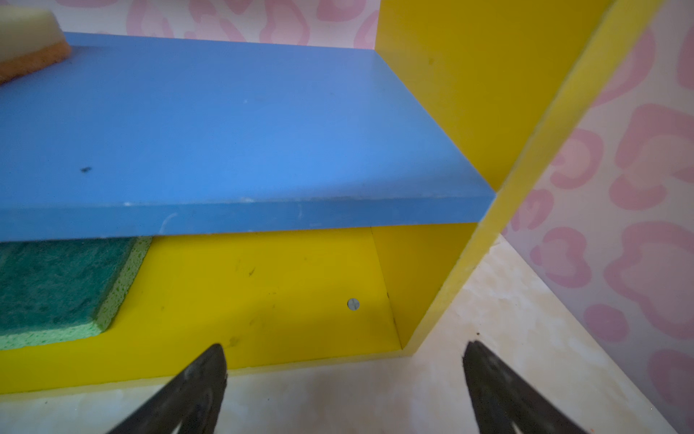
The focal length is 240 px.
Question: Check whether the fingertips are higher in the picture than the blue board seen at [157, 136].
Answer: No.

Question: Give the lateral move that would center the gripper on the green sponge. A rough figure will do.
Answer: Left 19 cm.

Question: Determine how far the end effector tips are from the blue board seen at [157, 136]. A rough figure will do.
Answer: Approximately 11 cm.

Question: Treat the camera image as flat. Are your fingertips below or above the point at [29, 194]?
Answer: Below.

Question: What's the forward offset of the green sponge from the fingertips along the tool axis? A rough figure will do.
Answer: Approximately 7 cm.

